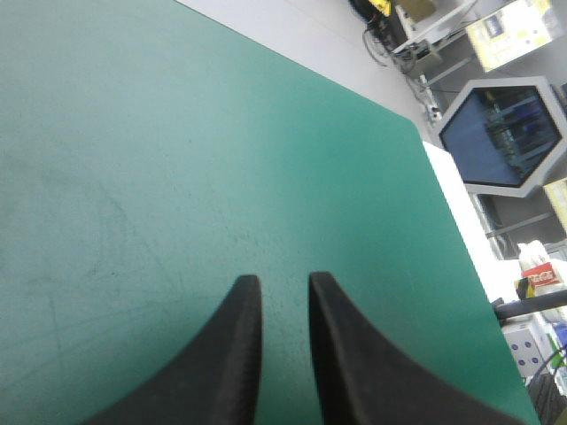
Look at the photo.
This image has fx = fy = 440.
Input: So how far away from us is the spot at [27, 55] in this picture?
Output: roughly 0.30 meters
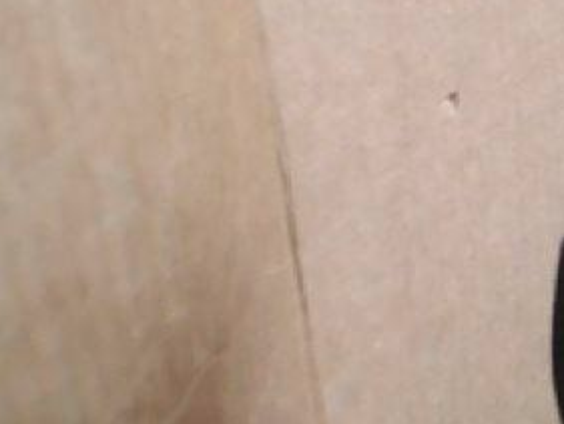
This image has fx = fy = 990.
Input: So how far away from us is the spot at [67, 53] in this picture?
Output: roughly 0.12 meters
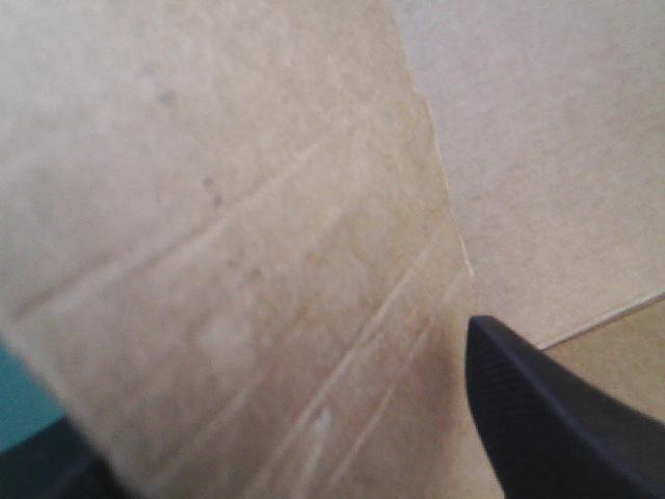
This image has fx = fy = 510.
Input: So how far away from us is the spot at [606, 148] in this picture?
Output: roughly 0.18 meters
